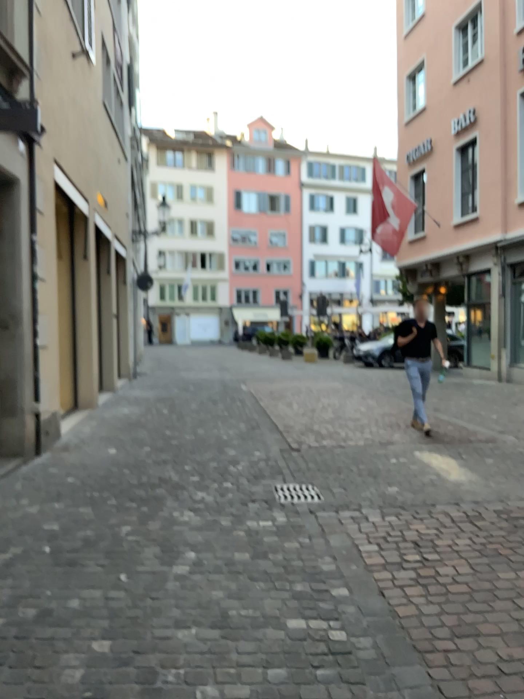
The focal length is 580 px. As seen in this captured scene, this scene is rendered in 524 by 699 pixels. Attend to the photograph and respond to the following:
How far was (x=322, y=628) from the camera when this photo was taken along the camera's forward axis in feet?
8.34

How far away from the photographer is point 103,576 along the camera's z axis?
2973 millimetres

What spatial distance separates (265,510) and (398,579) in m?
1.26

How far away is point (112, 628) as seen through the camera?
248cm

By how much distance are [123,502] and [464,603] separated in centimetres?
240

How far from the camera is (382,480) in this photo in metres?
4.73

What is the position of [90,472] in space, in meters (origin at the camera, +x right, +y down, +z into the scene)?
(-1.44, 1.10, 4.93)

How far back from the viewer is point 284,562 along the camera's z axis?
3.19 m

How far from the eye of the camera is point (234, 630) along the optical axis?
249 centimetres

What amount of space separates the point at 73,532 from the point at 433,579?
83.0 inches

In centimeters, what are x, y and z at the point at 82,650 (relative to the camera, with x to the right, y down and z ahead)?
(-71, 121, 231)

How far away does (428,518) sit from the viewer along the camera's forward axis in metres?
3.85

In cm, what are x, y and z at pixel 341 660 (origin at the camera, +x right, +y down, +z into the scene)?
(32, 126, 232)

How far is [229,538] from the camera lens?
139 inches

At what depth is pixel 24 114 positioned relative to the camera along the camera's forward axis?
4535mm
